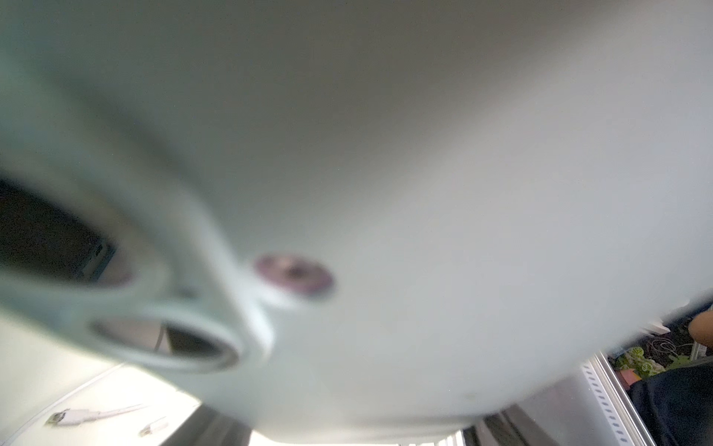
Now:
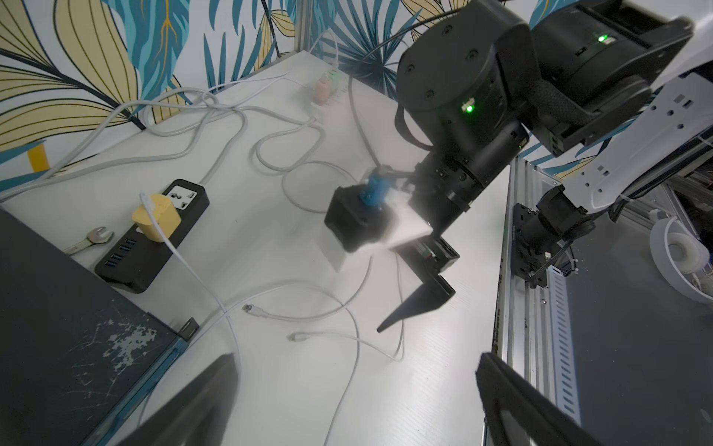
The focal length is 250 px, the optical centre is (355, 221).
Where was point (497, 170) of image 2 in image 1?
moved
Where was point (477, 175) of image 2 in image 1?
moved
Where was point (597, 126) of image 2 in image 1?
moved
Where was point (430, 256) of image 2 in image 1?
moved
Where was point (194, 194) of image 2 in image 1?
out of view
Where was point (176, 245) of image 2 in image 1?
out of view
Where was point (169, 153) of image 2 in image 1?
out of view
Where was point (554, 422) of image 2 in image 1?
on the gripper
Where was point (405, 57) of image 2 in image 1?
moved
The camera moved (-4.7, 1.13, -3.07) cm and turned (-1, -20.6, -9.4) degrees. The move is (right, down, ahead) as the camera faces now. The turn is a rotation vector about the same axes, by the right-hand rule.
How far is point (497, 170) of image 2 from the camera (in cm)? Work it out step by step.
Same point in image 1: it moved, so can't triangulate
Estimated depth ≈ 20.6 cm
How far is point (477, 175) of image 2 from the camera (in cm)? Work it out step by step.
Same point in image 1: it moved, so can't triangulate
Estimated depth ≈ 20.1 cm
